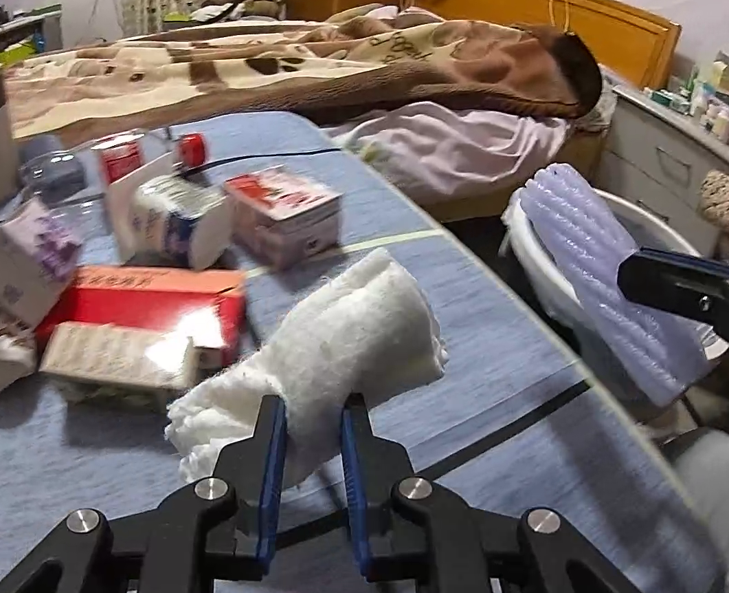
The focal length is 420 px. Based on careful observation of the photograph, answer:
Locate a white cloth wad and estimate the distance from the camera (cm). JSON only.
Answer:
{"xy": [355, 338], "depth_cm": 12.2}

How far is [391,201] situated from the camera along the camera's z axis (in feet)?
1.095

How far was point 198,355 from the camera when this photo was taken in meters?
0.188

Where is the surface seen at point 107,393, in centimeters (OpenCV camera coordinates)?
(-11.3, 4.3, 15.9)

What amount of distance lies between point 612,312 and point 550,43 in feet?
3.131

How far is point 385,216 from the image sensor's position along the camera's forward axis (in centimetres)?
31.7

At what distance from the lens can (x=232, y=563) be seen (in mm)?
63

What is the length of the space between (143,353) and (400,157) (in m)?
0.565

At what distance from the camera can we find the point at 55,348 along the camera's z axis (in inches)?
5.98

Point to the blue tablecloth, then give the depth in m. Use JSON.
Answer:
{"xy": [458, 435], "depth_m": 0.187}

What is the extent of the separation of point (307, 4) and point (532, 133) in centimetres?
189.9

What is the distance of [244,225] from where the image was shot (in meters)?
0.264

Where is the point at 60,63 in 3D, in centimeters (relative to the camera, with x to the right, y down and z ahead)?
(-93.4, -75.1, 92.6)

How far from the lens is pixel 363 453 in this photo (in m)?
0.092

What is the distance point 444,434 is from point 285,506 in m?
0.079

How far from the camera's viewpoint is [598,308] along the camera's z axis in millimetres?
152

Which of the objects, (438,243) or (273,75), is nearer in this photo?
(438,243)

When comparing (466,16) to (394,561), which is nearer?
(394,561)

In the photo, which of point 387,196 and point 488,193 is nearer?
point 387,196
